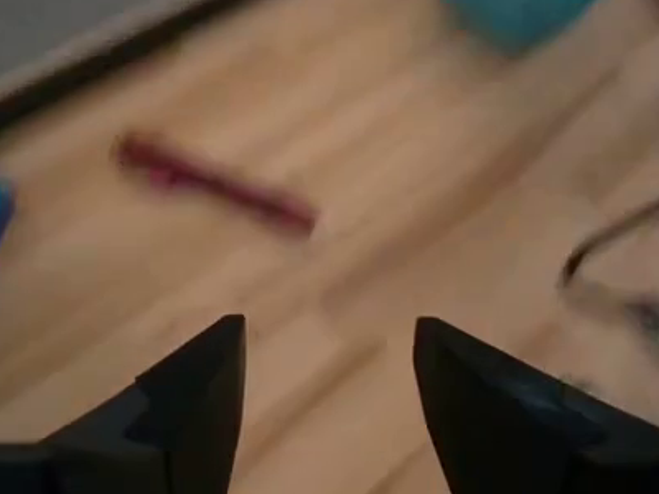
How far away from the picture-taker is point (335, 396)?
1.316ft

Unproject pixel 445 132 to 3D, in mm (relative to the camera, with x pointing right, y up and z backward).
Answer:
(104, 104, -495)

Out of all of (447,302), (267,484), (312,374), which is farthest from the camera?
(447,302)

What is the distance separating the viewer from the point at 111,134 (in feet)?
1.36

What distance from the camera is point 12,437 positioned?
1.106 feet

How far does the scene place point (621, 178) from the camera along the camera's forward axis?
1.735 feet

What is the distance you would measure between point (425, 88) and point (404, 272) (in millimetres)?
180

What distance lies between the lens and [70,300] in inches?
14.61

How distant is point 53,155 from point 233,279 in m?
0.17

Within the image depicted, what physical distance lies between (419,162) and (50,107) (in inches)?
12.26

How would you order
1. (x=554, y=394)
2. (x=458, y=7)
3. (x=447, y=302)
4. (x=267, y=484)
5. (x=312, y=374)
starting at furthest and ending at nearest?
(x=458, y=7)
(x=447, y=302)
(x=312, y=374)
(x=267, y=484)
(x=554, y=394)

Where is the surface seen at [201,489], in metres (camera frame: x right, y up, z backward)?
(-0.018, -0.034, -0.073)

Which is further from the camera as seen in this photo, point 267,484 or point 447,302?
point 447,302

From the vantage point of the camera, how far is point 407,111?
1.614 feet

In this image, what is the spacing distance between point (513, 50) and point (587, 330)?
0.28 metres

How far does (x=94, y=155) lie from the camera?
1.335 feet

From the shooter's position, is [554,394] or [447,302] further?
[447,302]

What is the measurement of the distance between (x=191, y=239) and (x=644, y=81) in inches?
19.24

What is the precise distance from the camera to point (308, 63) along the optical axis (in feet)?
1.58

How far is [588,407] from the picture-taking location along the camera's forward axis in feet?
0.23

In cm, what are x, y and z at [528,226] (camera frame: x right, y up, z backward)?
(17.4, 1.8, -48.7)

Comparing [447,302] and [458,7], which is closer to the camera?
[447,302]

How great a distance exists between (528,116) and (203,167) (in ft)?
1.02
